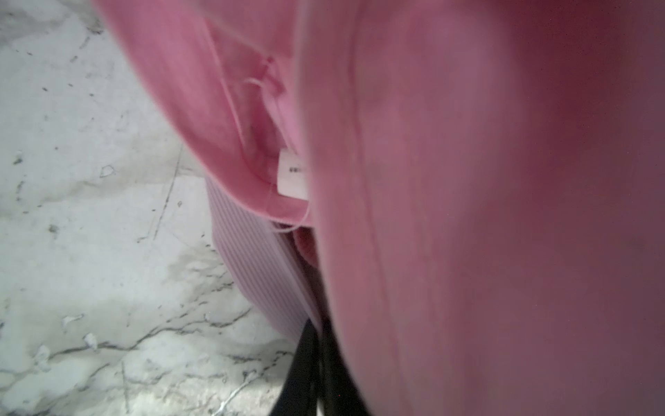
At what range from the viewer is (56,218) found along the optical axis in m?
0.10

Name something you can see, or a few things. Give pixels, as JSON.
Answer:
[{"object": "white label", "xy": [293, 176]}, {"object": "cloth", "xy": [252, 266]}]

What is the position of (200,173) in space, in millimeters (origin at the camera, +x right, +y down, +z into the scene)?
(-56, -11, 106)

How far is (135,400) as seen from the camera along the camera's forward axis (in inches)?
3.86

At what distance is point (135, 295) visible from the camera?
0.329ft

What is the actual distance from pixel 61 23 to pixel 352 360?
177 millimetres

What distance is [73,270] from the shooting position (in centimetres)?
9.9

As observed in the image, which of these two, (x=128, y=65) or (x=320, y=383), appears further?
(x=128, y=65)

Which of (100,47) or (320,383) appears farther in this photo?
(100,47)

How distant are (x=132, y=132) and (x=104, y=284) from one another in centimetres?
6.3

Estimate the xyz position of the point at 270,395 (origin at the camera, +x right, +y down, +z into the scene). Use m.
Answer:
(-0.023, 0.081, 0.103)

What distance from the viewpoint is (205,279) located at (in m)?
0.10

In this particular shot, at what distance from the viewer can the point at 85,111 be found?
10.3 centimetres

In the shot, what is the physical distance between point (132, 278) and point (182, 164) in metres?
0.05

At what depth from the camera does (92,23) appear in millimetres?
106

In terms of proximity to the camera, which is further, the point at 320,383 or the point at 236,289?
the point at 236,289

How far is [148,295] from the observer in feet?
0.33

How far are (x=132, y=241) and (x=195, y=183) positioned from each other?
35 millimetres
